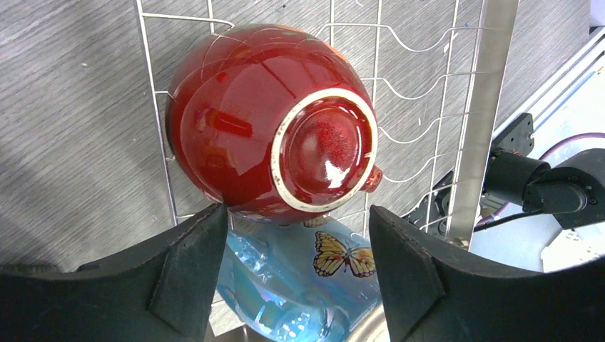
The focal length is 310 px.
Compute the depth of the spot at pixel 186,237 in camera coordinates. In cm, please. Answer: The spot at pixel 186,237 sits about 10 centimeters away.
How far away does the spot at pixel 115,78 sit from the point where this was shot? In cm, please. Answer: Somewhere near 20 centimeters.
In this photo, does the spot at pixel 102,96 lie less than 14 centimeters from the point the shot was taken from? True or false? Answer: False.
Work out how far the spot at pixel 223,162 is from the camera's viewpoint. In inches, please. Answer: Around 5 inches.
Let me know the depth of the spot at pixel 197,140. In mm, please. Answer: Somewhere near 135 millimeters.
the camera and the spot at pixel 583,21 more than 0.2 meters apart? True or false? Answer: True.
